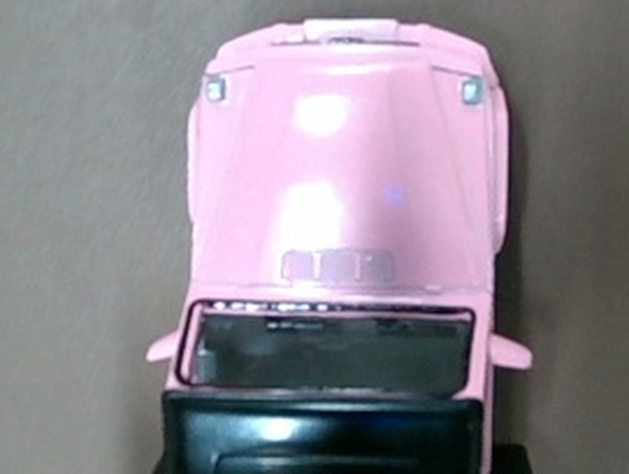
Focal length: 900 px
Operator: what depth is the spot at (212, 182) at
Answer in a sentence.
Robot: The range from the camera to the spot at (212, 182) is 5.5in.
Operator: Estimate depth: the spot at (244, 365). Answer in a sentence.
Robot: The estimated depth of the spot at (244, 365) from the camera is 4.9in.
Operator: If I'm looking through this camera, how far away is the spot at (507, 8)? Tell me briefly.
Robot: The depth of the spot at (507, 8) is 5.9in.
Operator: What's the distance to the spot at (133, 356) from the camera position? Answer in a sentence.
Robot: The spot at (133, 356) has a depth from the camera of 6.6in.
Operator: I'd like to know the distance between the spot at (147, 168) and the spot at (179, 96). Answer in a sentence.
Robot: From the spot at (147, 168) to the spot at (179, 96) it is 0.6in.
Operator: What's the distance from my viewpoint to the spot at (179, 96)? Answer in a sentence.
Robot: Judging by eye, the spot at (179, 96) is 6.3in from the camera.
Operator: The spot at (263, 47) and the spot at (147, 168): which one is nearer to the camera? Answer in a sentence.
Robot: Between the spot at (147, 168) and the spot at (263, 47), the nearer to the camera turns out to be the spot at (263, 47).
